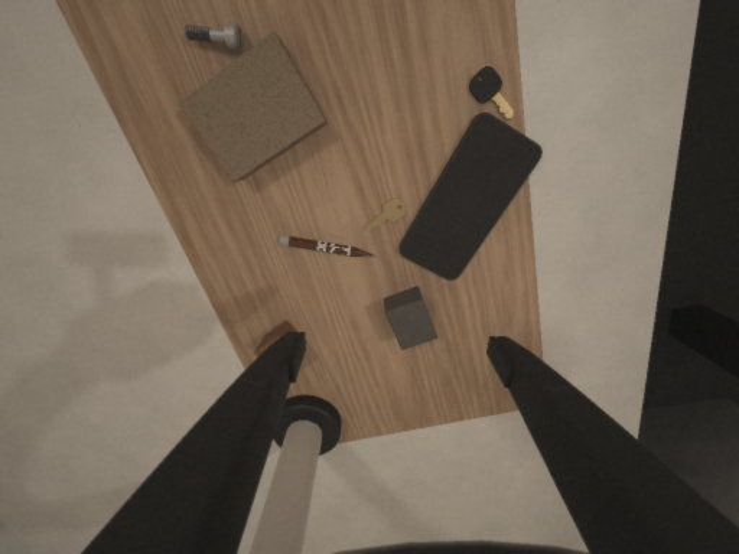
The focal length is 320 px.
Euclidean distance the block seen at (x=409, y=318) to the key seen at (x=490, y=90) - 21.5cm.
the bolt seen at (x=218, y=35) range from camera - 24.9cm.
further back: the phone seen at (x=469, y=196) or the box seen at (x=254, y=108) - The phone.
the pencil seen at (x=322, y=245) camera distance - 31.7cm.
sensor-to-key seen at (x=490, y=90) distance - 26.9cm.
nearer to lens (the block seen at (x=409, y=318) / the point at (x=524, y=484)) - The block seen at (x=409, y=318).
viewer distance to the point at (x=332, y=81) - 27.1cm.
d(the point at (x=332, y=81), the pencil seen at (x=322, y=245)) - 14.5cm.
